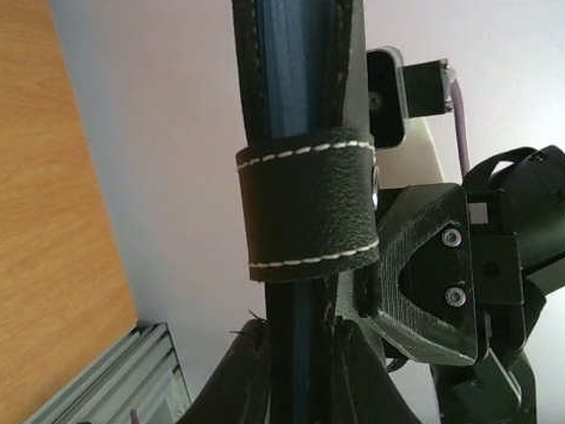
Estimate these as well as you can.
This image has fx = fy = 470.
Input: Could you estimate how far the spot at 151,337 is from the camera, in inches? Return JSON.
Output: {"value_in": 27.7}
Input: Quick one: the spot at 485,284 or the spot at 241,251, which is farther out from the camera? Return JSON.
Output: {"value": "spot at 241,251"}
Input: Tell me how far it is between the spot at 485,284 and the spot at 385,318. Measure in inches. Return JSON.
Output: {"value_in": 3.7}
